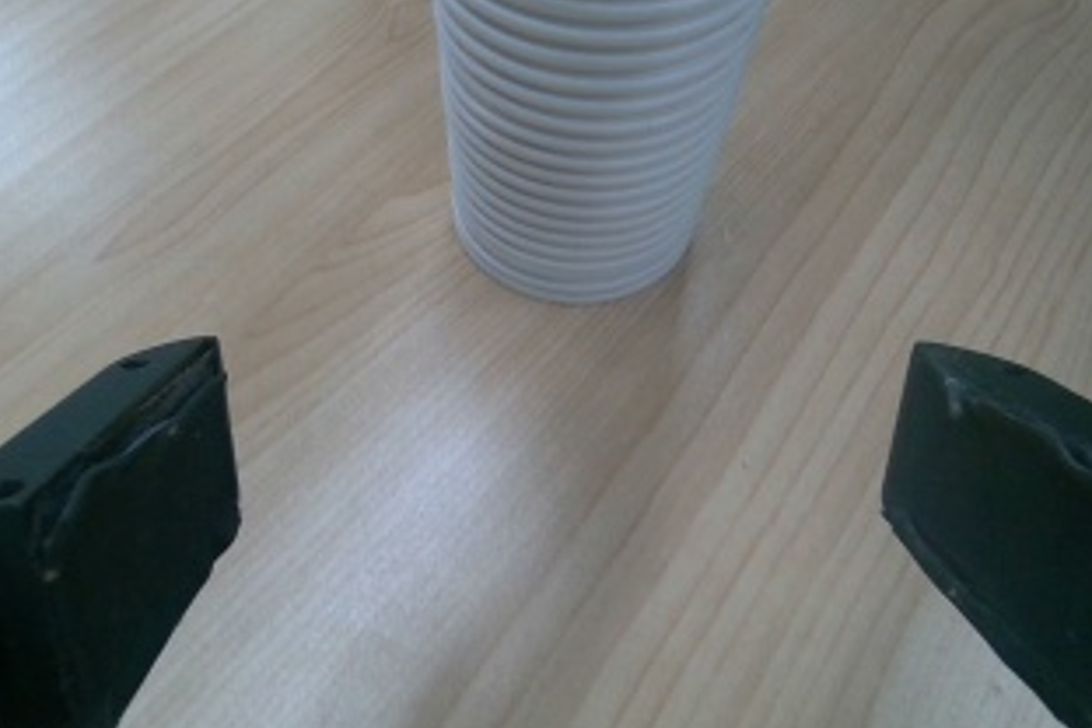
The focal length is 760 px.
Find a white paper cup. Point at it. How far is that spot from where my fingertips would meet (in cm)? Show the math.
Where the fingertips would meet: pixel (582, 398), depth: about 11.2 cm
White paper cup: pixel (593, 50), depth: about 15.4 cm
Ahead = object depth - fingertip depth = 15.4 - 11.2 = 4.2 cm
Right of the fingertips: about 0.6 cm
Down from the fingertips: about -7.0 cm
Total distance = sqrt(ahead^2 + right^2 + down^2) = sqrt(4.2^2 + 0.6^2 + (-7.0)^2) = 8.2 cm
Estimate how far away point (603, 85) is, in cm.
16.0
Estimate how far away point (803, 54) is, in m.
0.264
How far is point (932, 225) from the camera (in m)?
0.228
